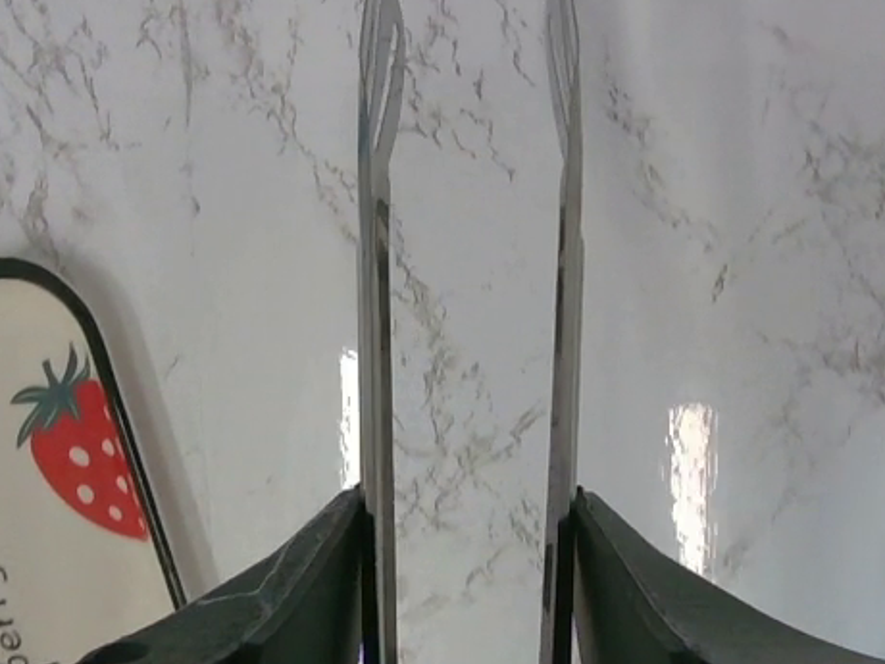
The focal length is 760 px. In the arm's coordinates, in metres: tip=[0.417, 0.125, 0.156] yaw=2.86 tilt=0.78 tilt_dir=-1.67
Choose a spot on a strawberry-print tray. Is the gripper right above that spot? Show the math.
Strawberry-print tray: at (0, 441)
Going straight down, the gripper lands at: (536, 422)
Error right in the picture ~ -0.234 m
Error up in the picture ~ -0.011 m
Picture right, in the arm's axes = (cos(yaw), sin(yaw)) = (cos(2.86), sin(2.86)) = (-0.961, 0.278)
Picture up, in the arm's axes = (-sin(yaw), cos(yaw)) = (-0.278, -0.961)
Move = error right * picture right + error up * picture up = -0.234 * (-0.961, 0.278) + (-0.011) * (-0.278, -0.961) = (0.228, -0.054) m
Goal = tip + move = (0.417, 0.125) + (0.228, -0.054) = (0.645, 0.071) m
Distance to move = sqrt(0.228**2 + (-0.054)**2) = 0.234 m
Lined up (within 0.02 m)? 0.234 >= 0.02, so no
